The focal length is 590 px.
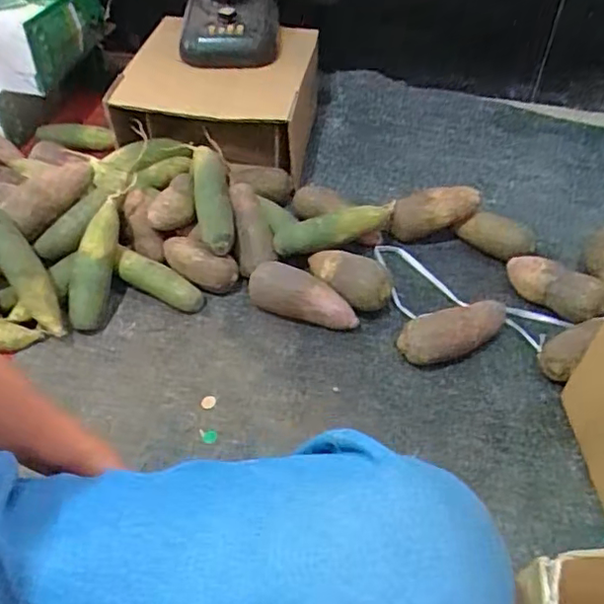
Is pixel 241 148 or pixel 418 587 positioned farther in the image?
pixel 241 148

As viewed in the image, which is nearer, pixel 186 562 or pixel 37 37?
pixel 186 562

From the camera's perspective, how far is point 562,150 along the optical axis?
1.200 m

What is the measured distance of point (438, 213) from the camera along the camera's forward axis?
3.266 ft

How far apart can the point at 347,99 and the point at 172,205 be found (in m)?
0.531

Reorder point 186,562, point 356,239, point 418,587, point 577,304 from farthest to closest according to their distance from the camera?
1. point 356,239
2. point 577,304
3. point 186,562
4. point 418,587

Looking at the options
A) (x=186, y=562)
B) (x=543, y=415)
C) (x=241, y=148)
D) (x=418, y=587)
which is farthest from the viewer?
(x=241, y=148)

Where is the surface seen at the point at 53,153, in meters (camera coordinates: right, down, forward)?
(-0.452, -0.270, 1.066)

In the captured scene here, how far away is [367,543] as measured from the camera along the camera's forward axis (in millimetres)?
223

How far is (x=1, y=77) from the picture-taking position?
3.543 ft

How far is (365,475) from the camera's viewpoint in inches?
9.70

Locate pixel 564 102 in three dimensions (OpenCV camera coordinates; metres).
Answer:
(0.554, -0.422, 1.238)

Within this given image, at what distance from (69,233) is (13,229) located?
0.079 meters

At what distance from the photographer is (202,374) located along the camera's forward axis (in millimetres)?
857

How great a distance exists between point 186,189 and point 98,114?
1.050 feet

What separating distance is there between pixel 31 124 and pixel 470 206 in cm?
89.2

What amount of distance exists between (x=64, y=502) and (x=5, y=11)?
3.370ft

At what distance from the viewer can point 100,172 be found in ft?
3.243

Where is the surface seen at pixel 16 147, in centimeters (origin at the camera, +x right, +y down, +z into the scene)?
(-55.6, -30.1, 114.1)

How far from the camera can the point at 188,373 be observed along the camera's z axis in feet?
2.820

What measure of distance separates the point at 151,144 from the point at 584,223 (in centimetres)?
80.8

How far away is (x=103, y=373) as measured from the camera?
85.9 cm

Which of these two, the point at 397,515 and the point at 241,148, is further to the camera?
the point at 241,148
